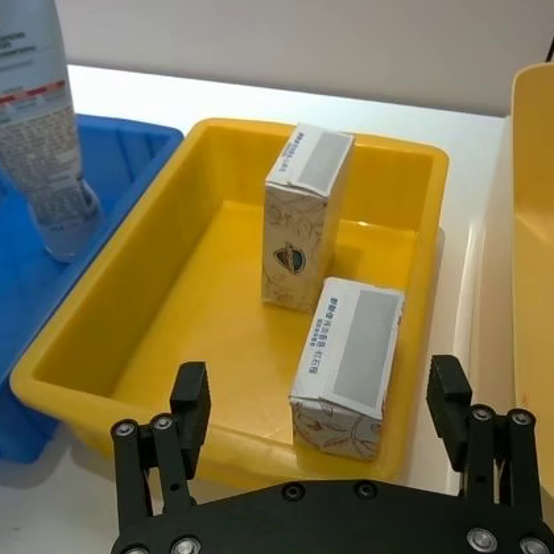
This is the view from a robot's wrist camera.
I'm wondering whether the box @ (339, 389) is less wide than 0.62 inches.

no

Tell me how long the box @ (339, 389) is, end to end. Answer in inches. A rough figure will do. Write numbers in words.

three inches

